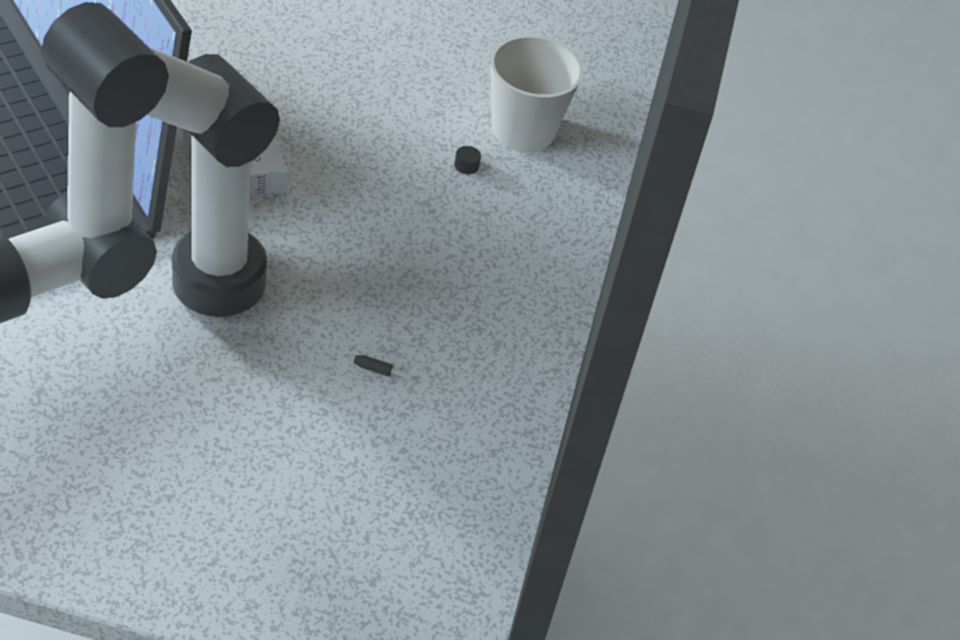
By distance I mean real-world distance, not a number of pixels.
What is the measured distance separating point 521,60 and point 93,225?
48.0 centimetres

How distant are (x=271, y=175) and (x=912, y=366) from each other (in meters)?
1.54

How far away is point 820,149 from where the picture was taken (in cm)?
294.4

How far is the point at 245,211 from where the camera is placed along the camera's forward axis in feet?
4.04

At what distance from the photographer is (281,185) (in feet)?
4.52

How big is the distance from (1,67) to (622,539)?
122.3cm

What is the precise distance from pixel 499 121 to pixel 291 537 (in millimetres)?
458

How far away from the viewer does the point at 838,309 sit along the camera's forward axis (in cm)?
268.8

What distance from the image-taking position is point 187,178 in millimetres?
1381

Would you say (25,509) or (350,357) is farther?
(350,357)

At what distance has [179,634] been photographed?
1.10 m

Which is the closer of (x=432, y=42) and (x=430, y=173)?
(x=430, y=173)

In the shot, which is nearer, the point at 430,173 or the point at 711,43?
the point at 711,43

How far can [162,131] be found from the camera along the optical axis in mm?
1256

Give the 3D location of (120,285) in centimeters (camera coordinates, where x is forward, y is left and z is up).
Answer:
(116.1, 25.5, 2.4)

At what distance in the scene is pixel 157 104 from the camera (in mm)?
1069

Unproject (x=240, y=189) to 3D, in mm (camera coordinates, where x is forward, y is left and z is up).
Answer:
(1207, 177, 96)
